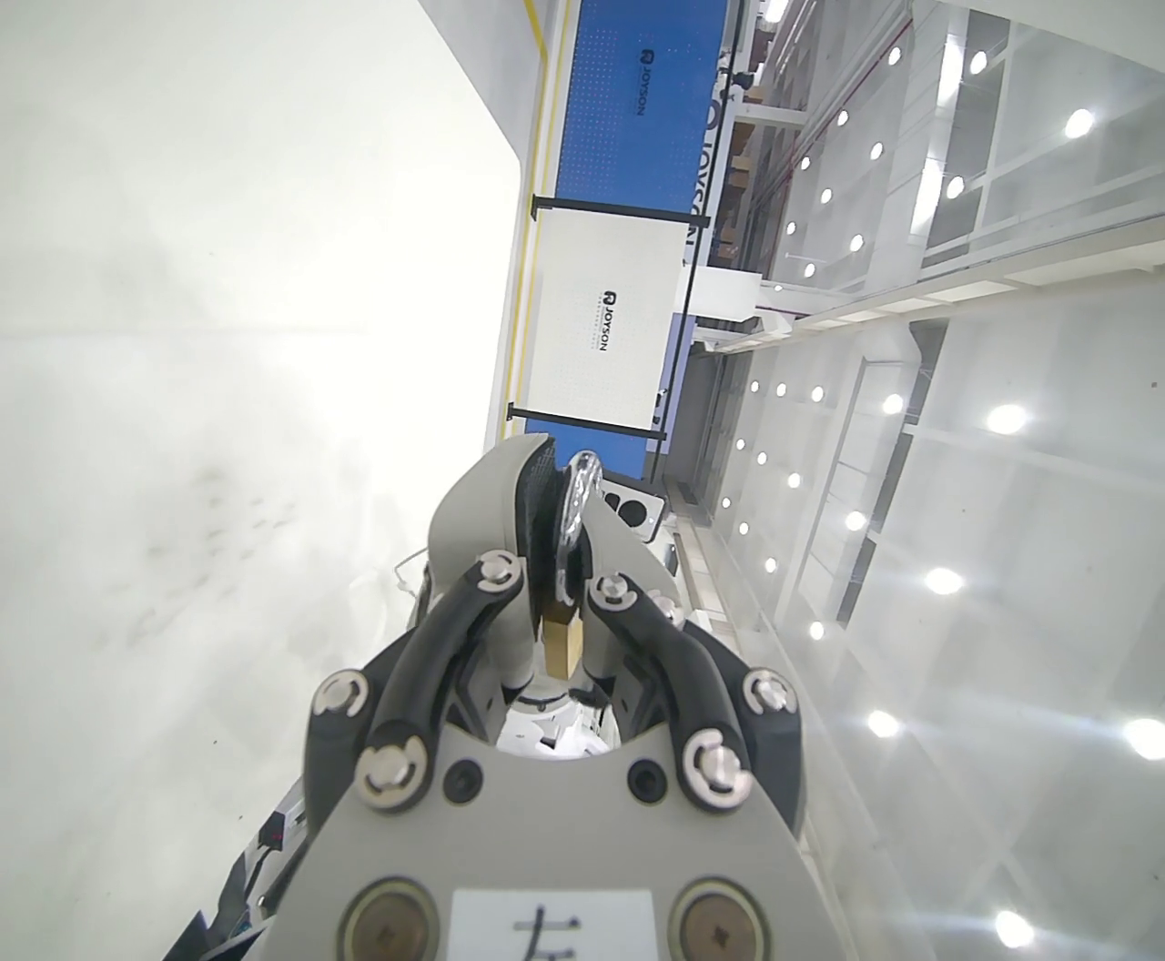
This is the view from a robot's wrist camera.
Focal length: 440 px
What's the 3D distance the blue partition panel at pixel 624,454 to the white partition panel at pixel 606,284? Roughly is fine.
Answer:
1.17 metres
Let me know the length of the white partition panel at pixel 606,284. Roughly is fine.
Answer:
1.34 metres
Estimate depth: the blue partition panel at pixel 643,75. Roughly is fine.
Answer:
2.39 metres
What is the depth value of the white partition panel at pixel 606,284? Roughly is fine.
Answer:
2.88 metres
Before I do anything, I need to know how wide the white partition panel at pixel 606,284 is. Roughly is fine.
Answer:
0.91 metres
